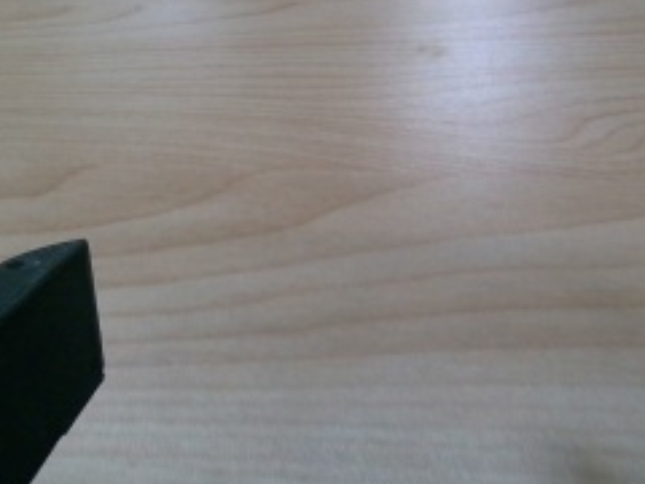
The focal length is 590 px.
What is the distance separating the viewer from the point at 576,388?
0.121 metres

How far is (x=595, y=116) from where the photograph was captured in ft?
0.563

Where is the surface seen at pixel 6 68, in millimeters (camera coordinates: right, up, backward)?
(-120, 66, -221)

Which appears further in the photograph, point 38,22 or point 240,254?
point 38,22

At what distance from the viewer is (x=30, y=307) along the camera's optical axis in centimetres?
7.3

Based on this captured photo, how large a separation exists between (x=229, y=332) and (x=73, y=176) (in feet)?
0.259

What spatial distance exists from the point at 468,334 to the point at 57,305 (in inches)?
3.44

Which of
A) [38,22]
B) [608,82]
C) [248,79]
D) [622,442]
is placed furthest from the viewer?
[38,22]

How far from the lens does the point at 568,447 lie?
114mm

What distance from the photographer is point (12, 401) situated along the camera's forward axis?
6.9 cm

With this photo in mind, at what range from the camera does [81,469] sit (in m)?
0.122

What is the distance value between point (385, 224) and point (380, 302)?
25 mm

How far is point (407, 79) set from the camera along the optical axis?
192 mm

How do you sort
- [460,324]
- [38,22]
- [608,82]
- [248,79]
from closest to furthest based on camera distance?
[460,324]
[608,82]
[248,79]
[38,22]

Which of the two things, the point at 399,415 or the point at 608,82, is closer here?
the point at 399,415

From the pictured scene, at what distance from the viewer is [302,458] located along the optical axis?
119mm

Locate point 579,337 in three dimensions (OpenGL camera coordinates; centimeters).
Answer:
(5.7, -2.1, -12.8)

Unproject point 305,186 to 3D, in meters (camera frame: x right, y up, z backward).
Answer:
(-0.005, 0.016, -0.166)

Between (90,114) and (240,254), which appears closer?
(240,254)

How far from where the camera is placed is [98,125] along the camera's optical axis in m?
0.194

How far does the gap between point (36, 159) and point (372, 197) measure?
10.8cm

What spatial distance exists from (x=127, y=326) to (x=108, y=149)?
0.069 meters

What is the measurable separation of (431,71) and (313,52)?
1.73 inches
